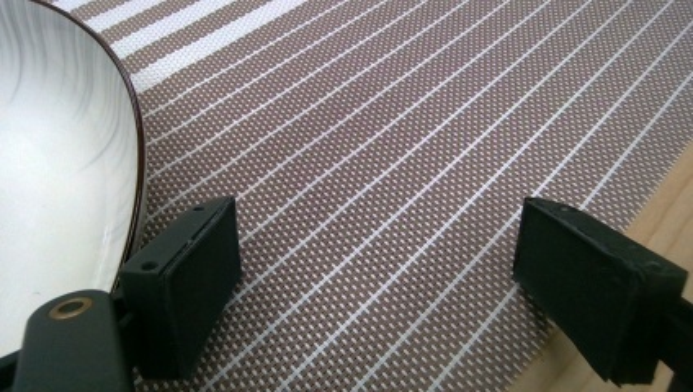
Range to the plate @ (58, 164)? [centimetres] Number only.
10.9
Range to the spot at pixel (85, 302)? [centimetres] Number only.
5.8
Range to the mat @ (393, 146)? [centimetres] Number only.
12.2
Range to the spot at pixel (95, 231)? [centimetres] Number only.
9.7
